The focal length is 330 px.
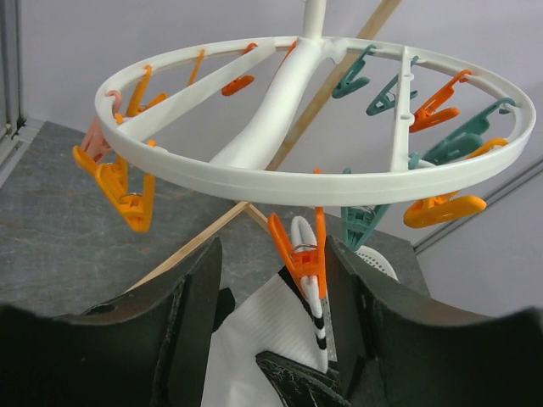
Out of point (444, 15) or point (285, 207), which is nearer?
point (444, 15)

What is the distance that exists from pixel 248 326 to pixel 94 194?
22.27 inches

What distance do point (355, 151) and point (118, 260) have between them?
59.0 cm

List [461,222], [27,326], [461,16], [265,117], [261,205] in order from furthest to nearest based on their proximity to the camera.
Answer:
[461,222], [261,205], [461,16], [265,117], [27,326]

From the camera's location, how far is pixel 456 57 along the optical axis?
0.67 metres

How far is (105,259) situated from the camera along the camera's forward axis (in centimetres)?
59.7

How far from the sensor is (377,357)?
7.6cm

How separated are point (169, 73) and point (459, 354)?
0.72m

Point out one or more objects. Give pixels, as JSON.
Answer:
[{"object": "round white plastic drying hanger", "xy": [339, 192]}]

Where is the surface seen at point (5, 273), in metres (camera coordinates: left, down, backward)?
(0.418, 0.106, -0.508)

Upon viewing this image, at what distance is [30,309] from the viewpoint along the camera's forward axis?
49.4cm

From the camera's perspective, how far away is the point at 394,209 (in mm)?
1014

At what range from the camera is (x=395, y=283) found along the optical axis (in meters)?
0.09

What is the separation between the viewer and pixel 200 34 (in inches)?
23.99

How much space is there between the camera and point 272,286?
220 mm

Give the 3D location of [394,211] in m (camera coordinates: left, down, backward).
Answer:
(-0.362, 0.020, -1.021)

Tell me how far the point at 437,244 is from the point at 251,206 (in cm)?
66.6

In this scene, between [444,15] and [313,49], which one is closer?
[313,49]
